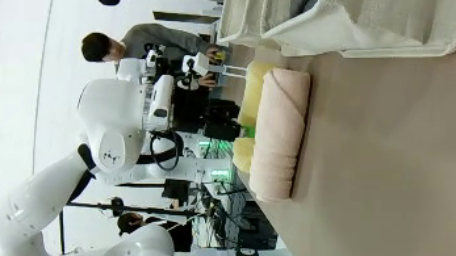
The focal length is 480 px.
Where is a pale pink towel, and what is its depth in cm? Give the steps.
Position in the image: (280, 122)
Edge pixels: (269, 200), (288, 70)
Span in the image = sqrt((288 - 269)**2 + (200 - 70)**2) = 131 px
Real span ~ 21.1 cm
Distance from the camera = focal length * real span / span in the image = 480 * 21.1 / 131 = 77.3 cm
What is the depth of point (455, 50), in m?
0.379
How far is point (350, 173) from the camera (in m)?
0.576
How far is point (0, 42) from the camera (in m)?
4.096
